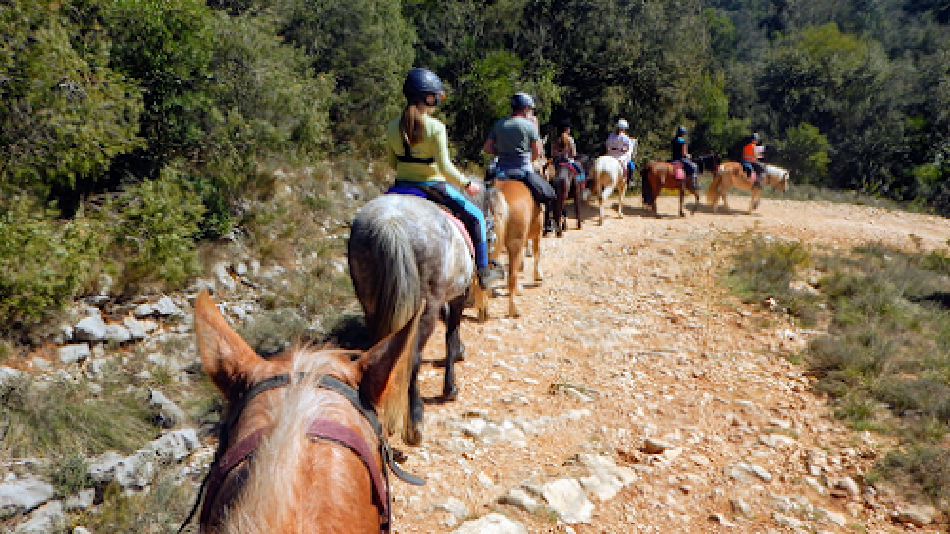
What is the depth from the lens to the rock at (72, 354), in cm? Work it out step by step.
Edge pixels: (57, 356), (90, 349)
True size parallel to the image plane ≈ 31.4 cm
Size in pixels = √((90 − 57)² + (356 − 349)²) = 34 px
Focal length ≈ 540 px
Depth = focal length × true size / size in pixels = 540 × 31.4 / 34 = 498.7 cm
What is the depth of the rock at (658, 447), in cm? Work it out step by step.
Edge pixels: (643, 447), (673, 447)
True size parallel to the image plane ≈ 25.6 cm
Size in pixels = 673 − 643 = 30 px
Depth = focal length × true size / size in pixels = 540 × 25.6 / 30 = 460.8 cm
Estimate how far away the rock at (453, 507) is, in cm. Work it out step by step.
Edge pixels: (436, 503), (467, 515)
True size parallel to the image plane ≈ 23.5 cm
Size in pixels = √((467 − 436)² + (515 − 503)²) = 33 px
Depth = focal length × true size / size in pixels = 540 × 23.5 / 33 = 384.5 cm
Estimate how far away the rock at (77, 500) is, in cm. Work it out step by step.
Edge pixels: (63, 502), (94, 498)
True size parallel to the image plane ≈ 20.3 cm
Size in pixels = √((94 − 63)² + (502 − 498)²) = 31 px
Depth = focal length × true size / size in pixels = 540 × 20.3 / 31 = 353.6 cm
